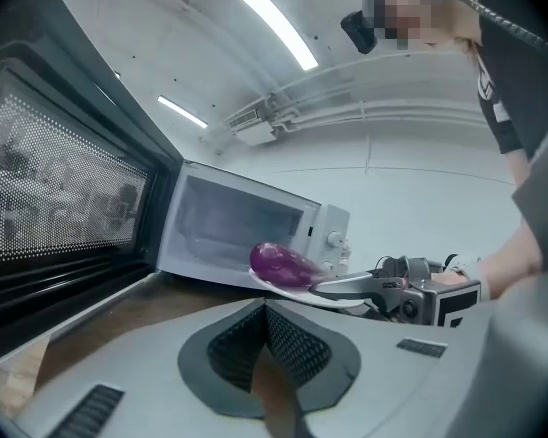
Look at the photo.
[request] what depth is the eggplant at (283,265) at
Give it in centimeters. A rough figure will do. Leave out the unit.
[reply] 17
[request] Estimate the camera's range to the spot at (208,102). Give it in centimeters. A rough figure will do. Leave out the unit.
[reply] 278
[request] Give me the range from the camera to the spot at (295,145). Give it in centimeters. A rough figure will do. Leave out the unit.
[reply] 283
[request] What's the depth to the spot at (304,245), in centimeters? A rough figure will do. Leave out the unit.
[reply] 36
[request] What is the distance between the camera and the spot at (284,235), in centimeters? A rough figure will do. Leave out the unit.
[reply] 43
